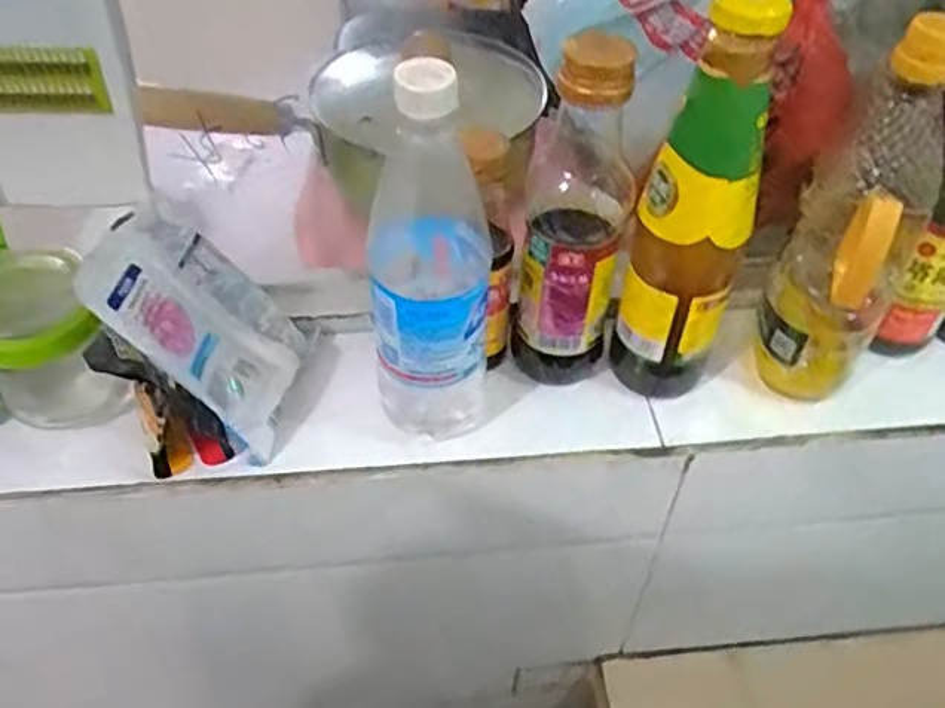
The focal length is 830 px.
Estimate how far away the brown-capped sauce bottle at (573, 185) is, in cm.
51.8
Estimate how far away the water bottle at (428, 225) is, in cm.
48.1
